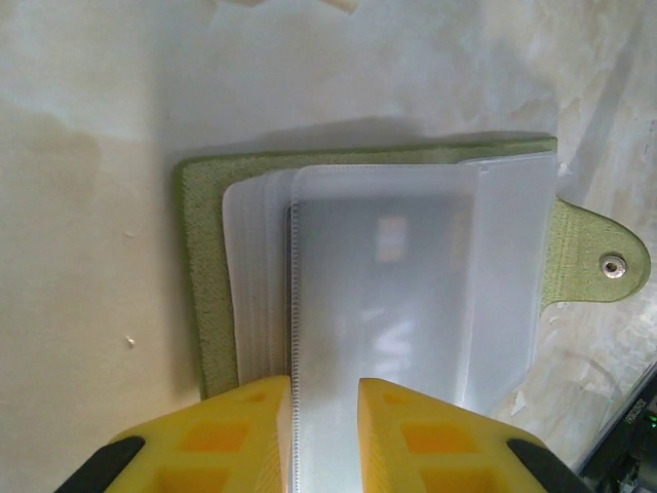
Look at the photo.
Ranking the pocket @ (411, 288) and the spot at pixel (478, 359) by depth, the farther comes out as the spot at pixel (478, 359).
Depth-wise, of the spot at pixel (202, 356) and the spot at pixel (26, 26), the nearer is the spot at pixel (26, 26).
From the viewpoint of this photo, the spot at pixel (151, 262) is 7.7 cm away.
